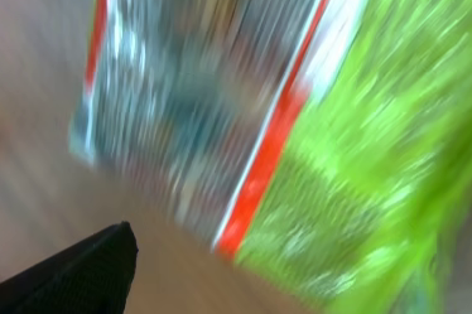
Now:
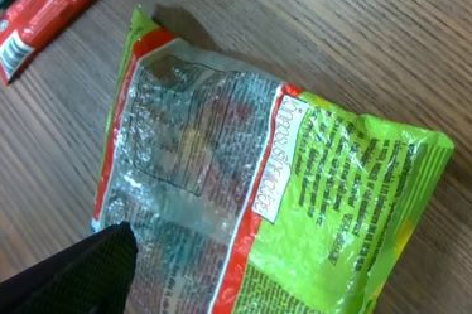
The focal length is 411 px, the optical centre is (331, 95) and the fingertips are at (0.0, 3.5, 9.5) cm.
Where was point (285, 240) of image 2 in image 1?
[338, 120]
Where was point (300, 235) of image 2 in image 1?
[360, 114]
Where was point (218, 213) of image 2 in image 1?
[249, 88]
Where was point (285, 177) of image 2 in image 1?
[342, 48]
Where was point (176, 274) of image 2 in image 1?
[192, 159]
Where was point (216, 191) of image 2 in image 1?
[247, 60]
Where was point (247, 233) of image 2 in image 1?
[286, 116]
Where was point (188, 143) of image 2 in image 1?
out of view
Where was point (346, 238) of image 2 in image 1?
[424, 121]
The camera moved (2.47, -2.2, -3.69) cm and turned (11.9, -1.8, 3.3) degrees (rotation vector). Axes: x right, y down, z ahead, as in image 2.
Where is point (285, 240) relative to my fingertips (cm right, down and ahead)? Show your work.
Same point in image 1: (338, 120)
Lens distortion: small
With the camera's turn undone = (338, 120) rotated by (-11.9, 1.8, -3.3) degrees = (355, 207)
Shift in x = 355 - 285 = 70 px
Pixels from centre = 355 - 331 = 24 px
Depth = (focal length * move right - pixels from centre * move ahead) / shift = (411 * 2.47 - 24 * (-3.69)) / 70 = (1015.17 - (-88.56)) / 70 = 1103.73 / 70 = 15.8 cm
Right of the camera = (x - centre x) * depth / focal length = (285 - 331) * 15.8 / 411 = -1.8 cm
Down from the camera = (y - centre y) * depth / focal length = (240 - 95) * 15.8 / 411 = 5.6 cm
Offset = (right, down, depth) - fingertips = (-1.8, 5.6, 15.8) - (0.0, 3.5, 9.5) = (-1.8, 2.1, 6.3) cm
Would the fingertips close on that exact spot? no
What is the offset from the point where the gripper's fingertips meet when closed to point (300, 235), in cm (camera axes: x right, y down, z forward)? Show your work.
Same point in image 1: (360, 114)
Lens distortion: small
With the camera's turn undone = (360, 114) rotated by (-11.9, 1.8, -3.3) degrees = (378, 200)
Shift in x = 378 - 300 = 78 px
Pixels from centre = 378 - 331 = 47 px
Depth = (focal length * move right - pixels from centre * move ahead) / shift = (411 * 2.47 - 47 * (-3.69)) / 78 = (1015.17 - (-173.43)) / 78 = 1188.6 / 78 = 15.2 cm
Right of the camera = (x - centre x) * depth / focal length = (300 - 331) * 15.2 / 411 = -1.1 cm
Down from the camera = (y - centre y) * depth / focal length = (235 - 95) * 15.2 / 411 = 5.2 cm
Offset = (right, down, depth) - fingertips = (-1.1, 5.2, 15.2) - (0.0, 3.5, 9.5) = (-1.1, 1.7, 5.7) cm
Would the fingertips close on that exact spot? no
